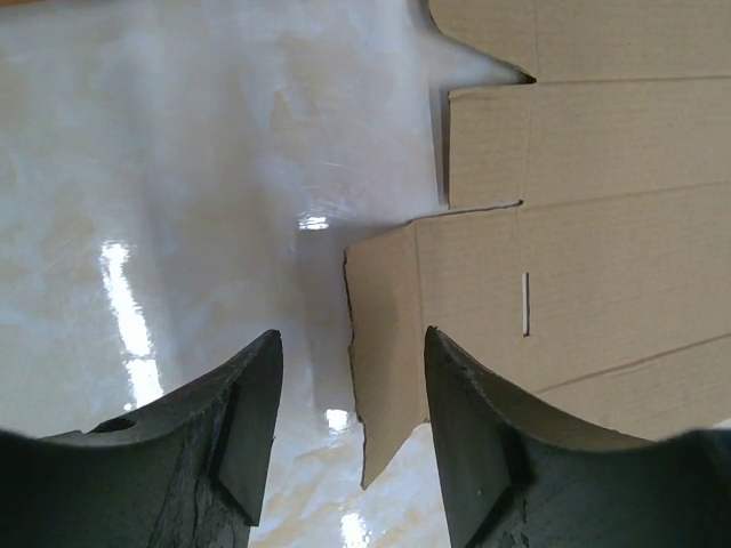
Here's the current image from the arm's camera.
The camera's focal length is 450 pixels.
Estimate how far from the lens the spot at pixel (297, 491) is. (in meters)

0.183 m

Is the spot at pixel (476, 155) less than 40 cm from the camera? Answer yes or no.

yes

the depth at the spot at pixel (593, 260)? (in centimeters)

21.2 cm

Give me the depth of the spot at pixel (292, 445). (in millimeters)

178 mm

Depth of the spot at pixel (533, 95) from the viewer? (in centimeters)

18.3 cm

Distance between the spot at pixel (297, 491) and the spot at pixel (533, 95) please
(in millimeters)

190 mm

